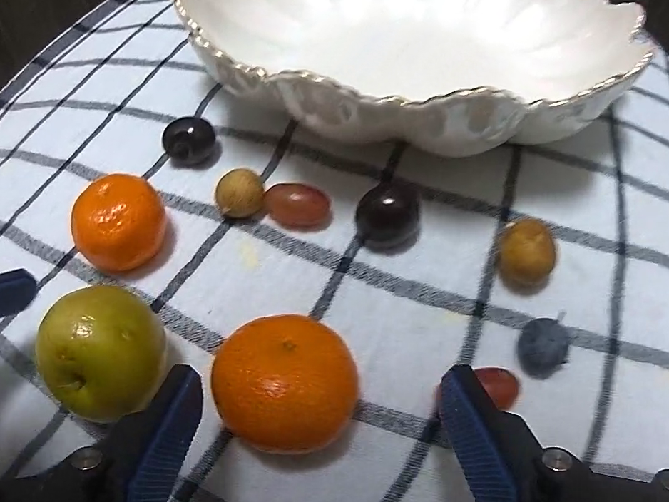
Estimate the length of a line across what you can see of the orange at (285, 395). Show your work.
Actual size ≈ 4.3 cm
Edge pixels: (279, 315), (290, 455)
Size in the image = √((290 - 279)² + (455 - 315)²) = 140 px
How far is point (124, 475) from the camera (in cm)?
6.9
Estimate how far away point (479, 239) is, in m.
0.185
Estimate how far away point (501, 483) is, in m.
0.066
